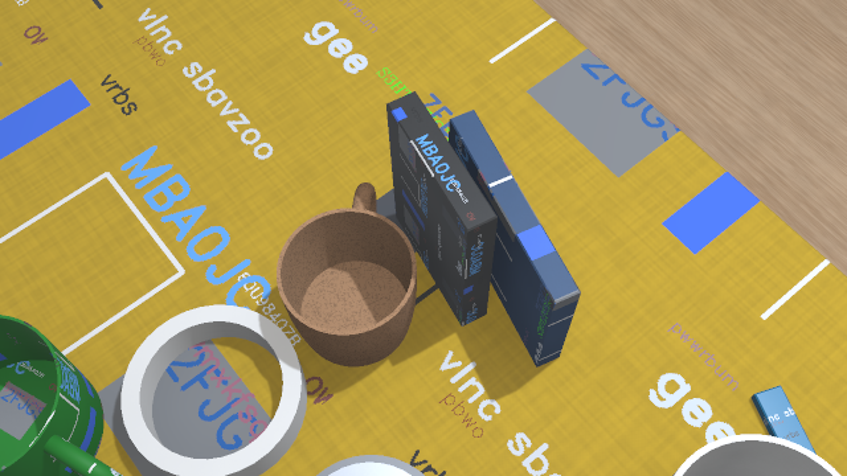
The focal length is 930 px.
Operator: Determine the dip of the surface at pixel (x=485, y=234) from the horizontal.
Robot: 90°
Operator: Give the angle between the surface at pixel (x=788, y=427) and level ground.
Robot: 0°
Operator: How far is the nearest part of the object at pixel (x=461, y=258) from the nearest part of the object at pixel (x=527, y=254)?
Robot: 11 mm
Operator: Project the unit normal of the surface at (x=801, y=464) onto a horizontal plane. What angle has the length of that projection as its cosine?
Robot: 1°
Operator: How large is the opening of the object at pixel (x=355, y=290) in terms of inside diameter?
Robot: 68 mm
